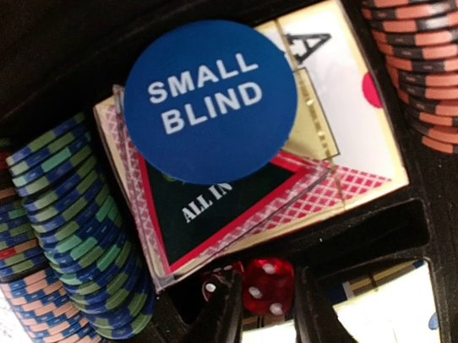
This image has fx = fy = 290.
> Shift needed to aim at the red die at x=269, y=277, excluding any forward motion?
0 mm right, 7 mm up
